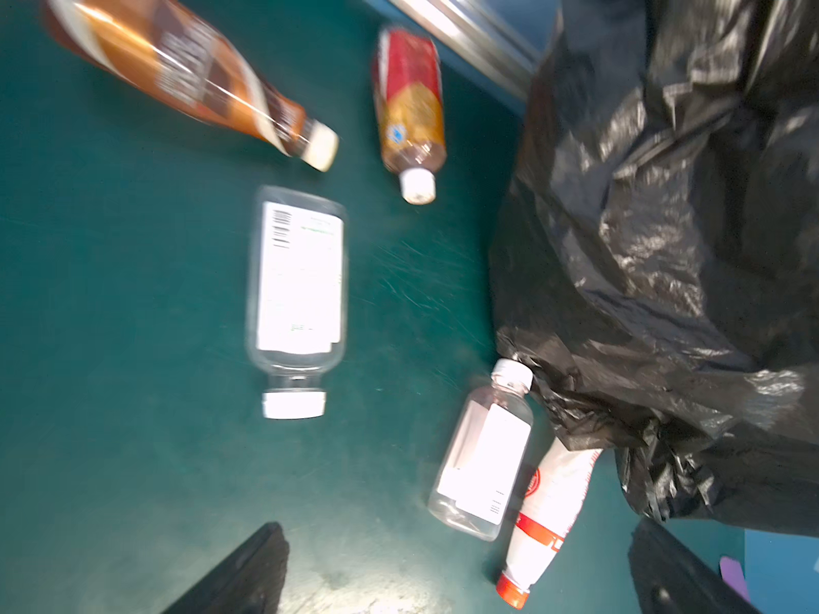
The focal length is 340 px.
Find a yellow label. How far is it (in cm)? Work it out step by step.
Position in the image: (414, 113)
Edges: (382, 123), (441, 112)
Apparent span = √((441 - 382)² + (123 - 112)²) = 60 px
Real span ≈ 5.4 cm
Depth = focal length · real span / apparent span = 340 · 5.4 / 60 = 30.6 cm
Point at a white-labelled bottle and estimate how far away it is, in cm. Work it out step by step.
Position in the image: (476, 478)
Edges: (454, 434), (521, 458)
Apparent span = √((521 - 454)² + (458 - 434)²) = 71 px
Real span ≈ 6.8 cm
Depth = focal length · real span / apparent span = 340 · 6.8 / 71 = 32.6 cm
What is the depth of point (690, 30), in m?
0.141
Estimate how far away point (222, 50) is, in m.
0.228
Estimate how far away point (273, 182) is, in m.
0.287
